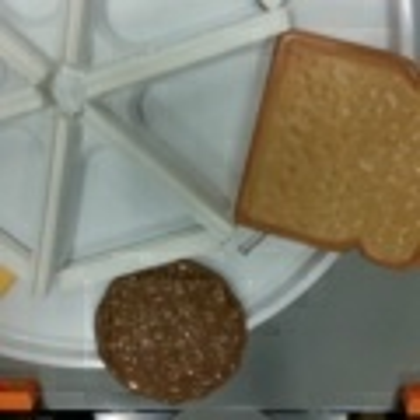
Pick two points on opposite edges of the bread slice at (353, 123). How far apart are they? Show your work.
Physical size ≈ 8.0 cm
Edges: (322, 248), (372, 51)
Size in pixels = √((372 − 322)² + (248 − 51)²) = 203 px
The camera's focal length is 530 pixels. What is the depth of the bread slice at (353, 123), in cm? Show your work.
Depth = focal length × physical size ÷ size in pixels = 530 × 8.0 ÷ 203 = 20.9 cm
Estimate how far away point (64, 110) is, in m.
0.214
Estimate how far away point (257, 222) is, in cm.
22.8
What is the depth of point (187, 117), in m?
0.224
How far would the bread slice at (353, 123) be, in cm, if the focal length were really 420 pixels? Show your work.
Depth = focal length × physical size ÷ size in pixels = 420 × 8.0 ÷ 203 = 16.6 cm
